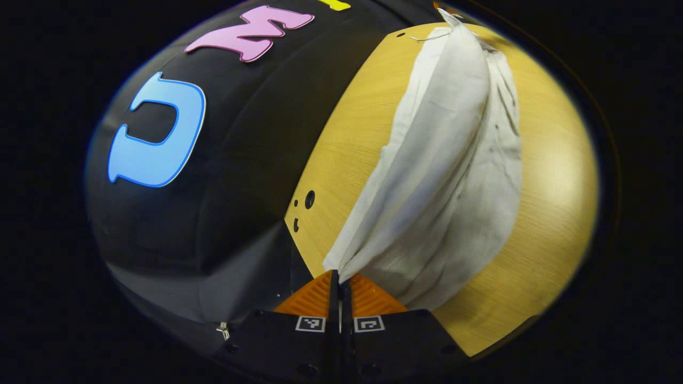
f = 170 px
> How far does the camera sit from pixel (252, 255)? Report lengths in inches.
approximately 18.6 in
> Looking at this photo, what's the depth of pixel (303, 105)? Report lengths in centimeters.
approximately 41.9 cm
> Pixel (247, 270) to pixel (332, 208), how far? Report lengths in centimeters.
approximately 38.1 cm
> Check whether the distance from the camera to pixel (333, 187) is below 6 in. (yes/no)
no
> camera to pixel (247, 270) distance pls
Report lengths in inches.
approximately 17.3 in
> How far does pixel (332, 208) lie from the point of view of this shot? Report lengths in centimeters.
approximately 35.2 cm
